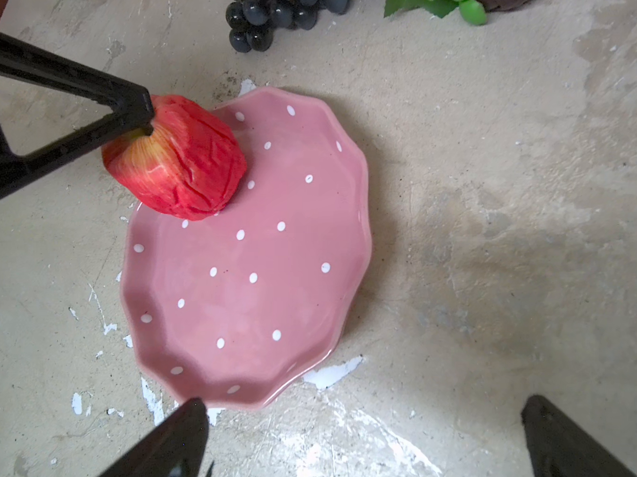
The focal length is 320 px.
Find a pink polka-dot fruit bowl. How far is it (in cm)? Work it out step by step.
Location: (239, 285)
Opposite edges: (157, 380), (346, 134)
Size in the image = sqrt((346 - 157)^2 + (380 - 134)^2) = 310 px
Real size: about 18.5 cm
Distance = focal length * real size / size in the image = 320 * 18.5 / 310 = 19.1 cm
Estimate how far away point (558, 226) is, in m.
0.16
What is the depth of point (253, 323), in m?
0.20
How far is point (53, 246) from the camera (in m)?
0.32
